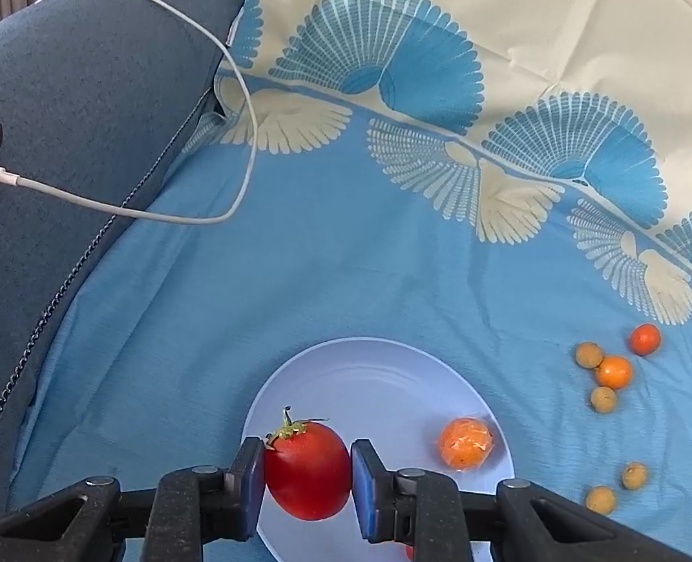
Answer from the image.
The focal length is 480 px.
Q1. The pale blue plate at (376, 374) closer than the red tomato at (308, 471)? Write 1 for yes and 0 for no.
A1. 0

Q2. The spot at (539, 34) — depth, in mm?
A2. 489 millimetres

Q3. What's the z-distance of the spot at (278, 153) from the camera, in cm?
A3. 49.6 centimetres

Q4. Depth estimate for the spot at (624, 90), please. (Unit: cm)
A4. 50.6 centimetres

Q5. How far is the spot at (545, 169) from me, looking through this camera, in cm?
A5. 57.7 centimetres

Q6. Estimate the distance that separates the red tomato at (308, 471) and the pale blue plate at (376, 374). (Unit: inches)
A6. 8.6 inches

